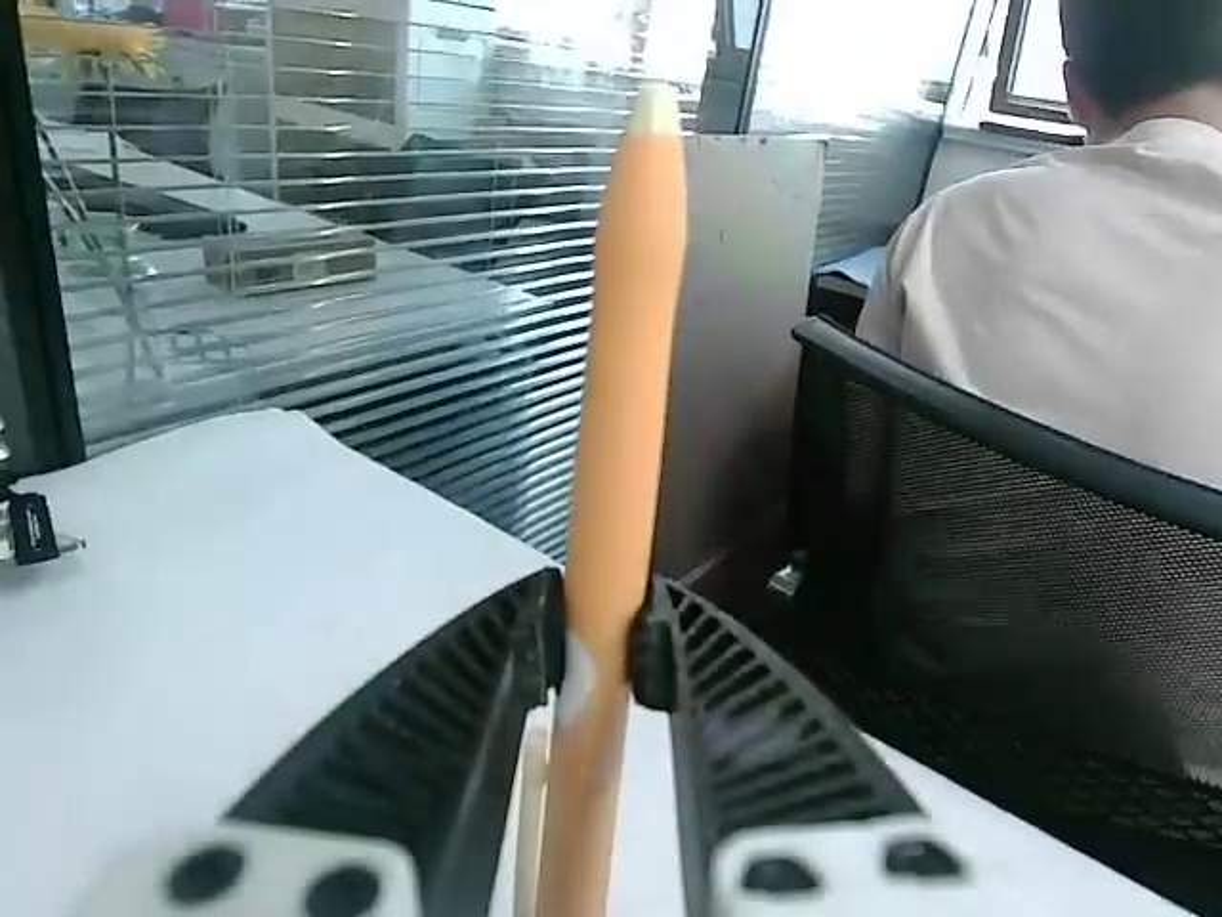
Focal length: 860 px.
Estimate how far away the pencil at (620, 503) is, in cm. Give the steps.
Actual span ~ 1.3 cm
Edges: (571, 499), (656, 507)
Span in the image = sqrt((656 - 571)**2 + (507 - 499)**2) = 85 px
Depth = focal length * actual span / span in the image = 860 * 1.3 / 85 = 13.2 cm
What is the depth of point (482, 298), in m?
0.876
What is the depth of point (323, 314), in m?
0.749
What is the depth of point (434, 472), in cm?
90.6
